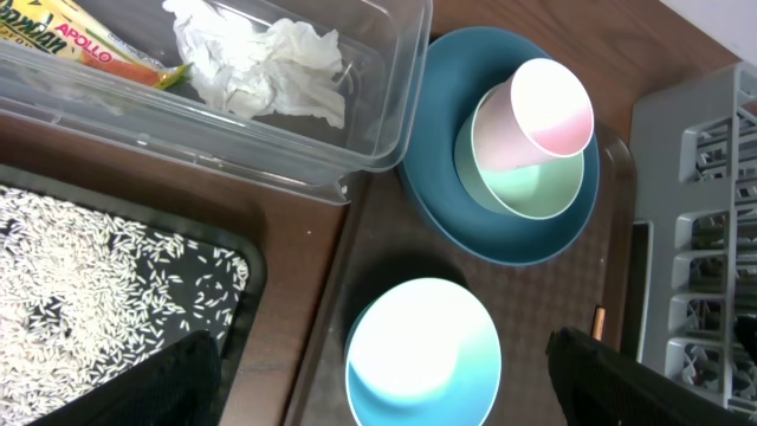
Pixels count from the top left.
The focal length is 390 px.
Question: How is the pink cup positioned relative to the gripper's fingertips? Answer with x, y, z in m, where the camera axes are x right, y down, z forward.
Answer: 0.124, -0.109, 0.212

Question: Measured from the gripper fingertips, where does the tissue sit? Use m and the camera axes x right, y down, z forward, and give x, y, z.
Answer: -0.082, -0.132, 0.171

